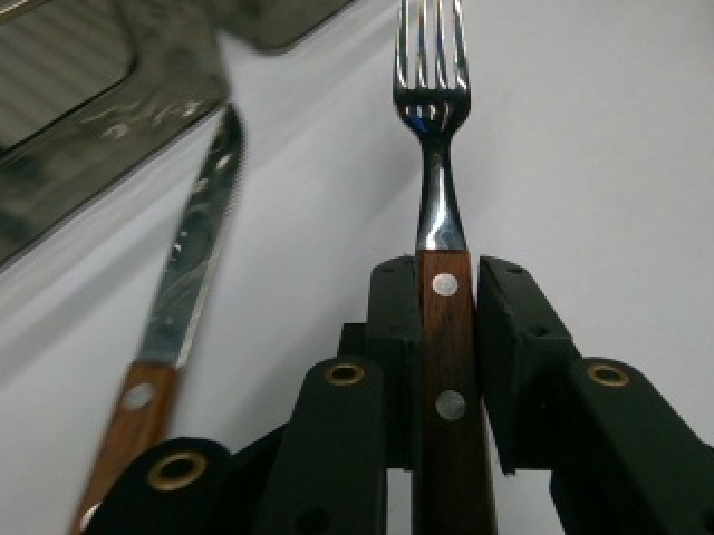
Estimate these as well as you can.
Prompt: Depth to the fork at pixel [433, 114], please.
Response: 13.6 cm

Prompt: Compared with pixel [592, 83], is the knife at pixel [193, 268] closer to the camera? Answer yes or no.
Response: Yes

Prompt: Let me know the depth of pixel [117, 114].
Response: 16.0 cm

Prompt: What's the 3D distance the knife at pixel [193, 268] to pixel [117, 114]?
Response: 5.5 cm

